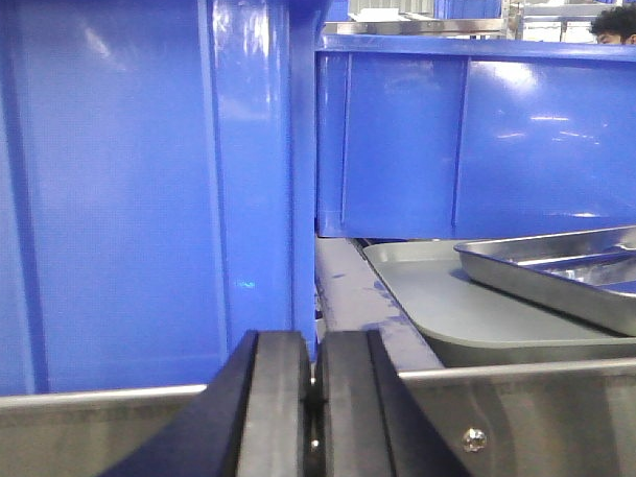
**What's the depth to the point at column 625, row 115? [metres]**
0.47

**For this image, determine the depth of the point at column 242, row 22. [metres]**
0.18

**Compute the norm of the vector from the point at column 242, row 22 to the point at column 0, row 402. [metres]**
0.17

